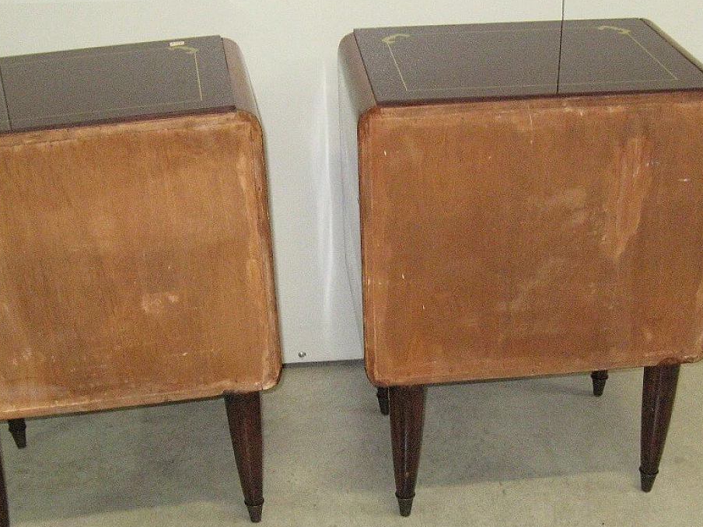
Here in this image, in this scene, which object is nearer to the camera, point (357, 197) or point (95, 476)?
point (357, 197)

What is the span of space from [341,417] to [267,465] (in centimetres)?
19

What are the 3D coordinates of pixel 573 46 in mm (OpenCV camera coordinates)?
(336, -329, 1564)

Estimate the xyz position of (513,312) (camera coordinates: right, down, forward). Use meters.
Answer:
(0.23, 0.07, 1.44)

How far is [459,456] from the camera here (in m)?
1.78

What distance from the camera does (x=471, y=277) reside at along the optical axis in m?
1.41

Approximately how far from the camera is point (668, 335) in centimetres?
148

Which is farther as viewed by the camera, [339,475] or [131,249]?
[339,475]

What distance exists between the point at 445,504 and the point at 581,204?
22.5 inches

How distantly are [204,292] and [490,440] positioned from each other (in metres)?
0.68

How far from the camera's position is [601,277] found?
4.68 ft

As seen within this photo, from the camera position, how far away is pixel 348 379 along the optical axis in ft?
6.62

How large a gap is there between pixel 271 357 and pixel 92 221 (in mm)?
320

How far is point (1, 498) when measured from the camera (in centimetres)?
155

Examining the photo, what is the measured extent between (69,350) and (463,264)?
555 mm

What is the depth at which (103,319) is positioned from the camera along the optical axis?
54.4 inches

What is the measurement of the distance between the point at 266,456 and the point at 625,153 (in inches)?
32.7

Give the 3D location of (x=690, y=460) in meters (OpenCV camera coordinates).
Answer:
(0.57, 0.34, 1.75)

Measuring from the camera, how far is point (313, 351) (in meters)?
2.06

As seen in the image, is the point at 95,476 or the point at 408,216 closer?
the point at 408,216

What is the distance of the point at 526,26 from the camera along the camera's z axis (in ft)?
5.48
